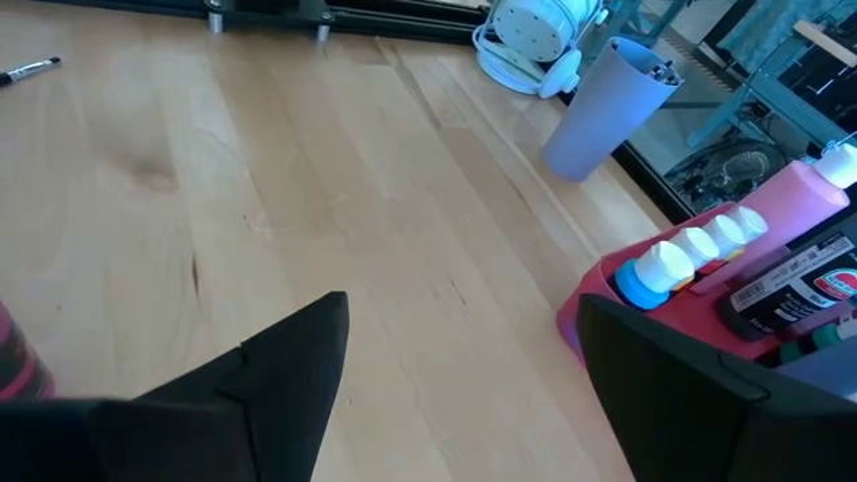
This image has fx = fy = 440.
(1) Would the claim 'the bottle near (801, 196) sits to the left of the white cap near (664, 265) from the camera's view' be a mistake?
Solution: yes
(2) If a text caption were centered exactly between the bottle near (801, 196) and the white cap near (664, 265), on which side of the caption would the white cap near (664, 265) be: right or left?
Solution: left
